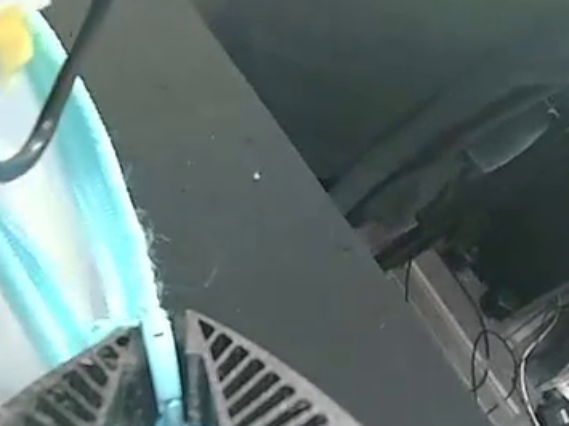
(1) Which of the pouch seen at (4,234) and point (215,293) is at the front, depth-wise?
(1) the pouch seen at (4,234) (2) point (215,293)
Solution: 1
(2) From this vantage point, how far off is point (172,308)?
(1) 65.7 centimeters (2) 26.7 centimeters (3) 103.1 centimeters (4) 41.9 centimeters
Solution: 4
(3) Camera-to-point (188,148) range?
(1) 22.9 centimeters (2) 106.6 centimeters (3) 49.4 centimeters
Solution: 3
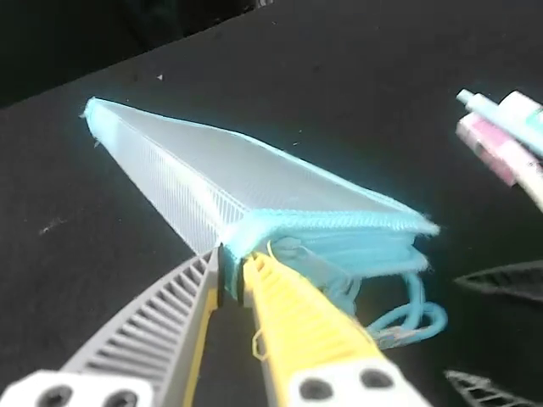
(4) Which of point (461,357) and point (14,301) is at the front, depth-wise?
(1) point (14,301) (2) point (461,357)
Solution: 2
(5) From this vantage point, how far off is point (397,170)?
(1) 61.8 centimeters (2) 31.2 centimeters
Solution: 2
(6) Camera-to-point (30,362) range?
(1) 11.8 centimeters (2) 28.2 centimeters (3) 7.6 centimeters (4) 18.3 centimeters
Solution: 2
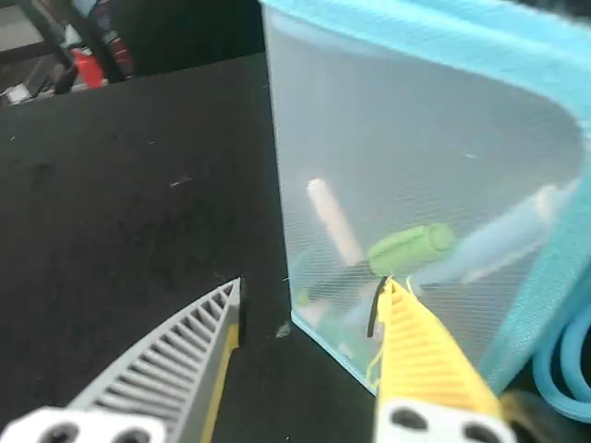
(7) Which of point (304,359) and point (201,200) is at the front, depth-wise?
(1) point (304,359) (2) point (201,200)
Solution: 1
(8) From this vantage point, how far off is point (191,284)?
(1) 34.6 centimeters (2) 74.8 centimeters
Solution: 1
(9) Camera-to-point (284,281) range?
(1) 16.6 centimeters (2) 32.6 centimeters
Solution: 2
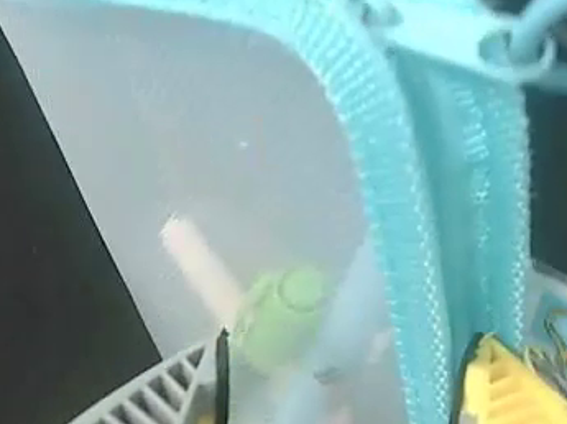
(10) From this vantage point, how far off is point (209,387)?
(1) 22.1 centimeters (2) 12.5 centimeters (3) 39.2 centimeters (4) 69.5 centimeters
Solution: 2
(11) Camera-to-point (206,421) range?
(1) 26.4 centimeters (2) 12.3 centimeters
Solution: 2
